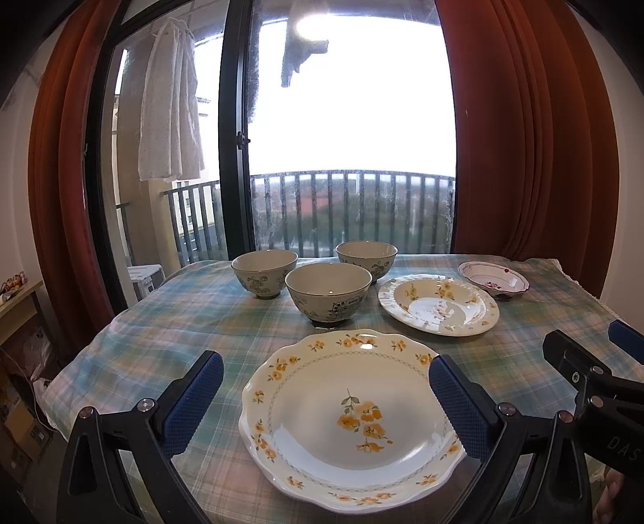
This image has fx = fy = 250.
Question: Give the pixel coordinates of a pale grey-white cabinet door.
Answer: I'd need a view that shows the pale grey-white cabinet door, and this one doesn't.

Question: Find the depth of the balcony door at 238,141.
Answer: Around 25.4 in.

